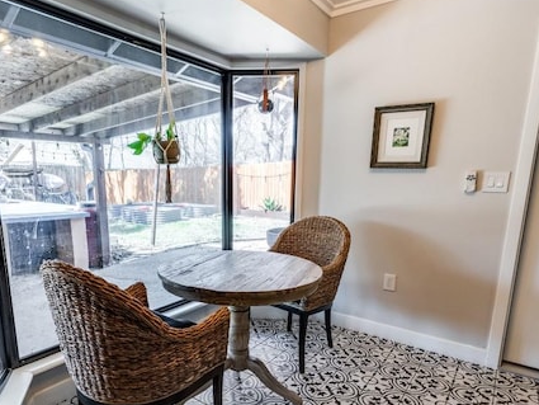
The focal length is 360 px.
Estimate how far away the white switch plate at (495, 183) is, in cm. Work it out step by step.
Endpoints: (481, 182), (509, 182)
True size ≈ 16.7 cm
Apparent size = 509 - 481 = 28 px
Depth = focal length * true size / apparent size = 360 * 16.7 / 28 = 214.7 cm
